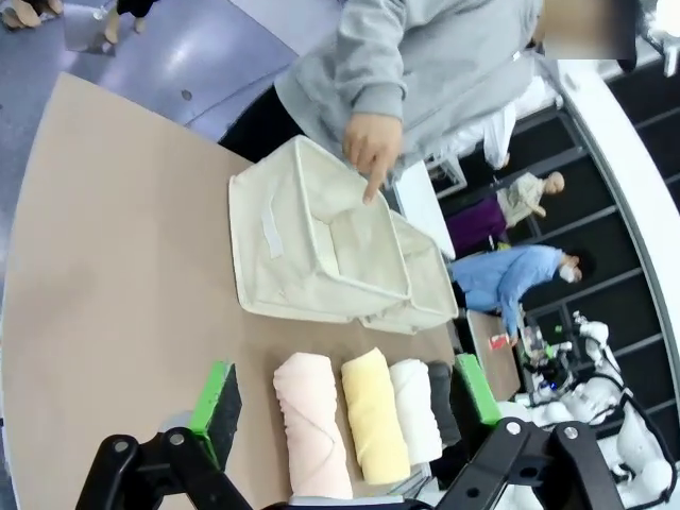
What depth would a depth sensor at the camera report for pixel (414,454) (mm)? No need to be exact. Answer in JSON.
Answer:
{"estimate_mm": 663}
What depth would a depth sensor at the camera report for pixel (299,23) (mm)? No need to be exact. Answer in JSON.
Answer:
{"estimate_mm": 2748}
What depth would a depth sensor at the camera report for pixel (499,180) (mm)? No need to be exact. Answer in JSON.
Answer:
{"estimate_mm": 4457}
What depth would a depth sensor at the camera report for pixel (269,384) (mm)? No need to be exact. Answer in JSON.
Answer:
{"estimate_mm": 490}
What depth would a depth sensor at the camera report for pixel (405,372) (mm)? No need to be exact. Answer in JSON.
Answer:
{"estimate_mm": 730}
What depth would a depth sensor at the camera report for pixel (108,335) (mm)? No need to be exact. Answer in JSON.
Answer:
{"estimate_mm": 326}
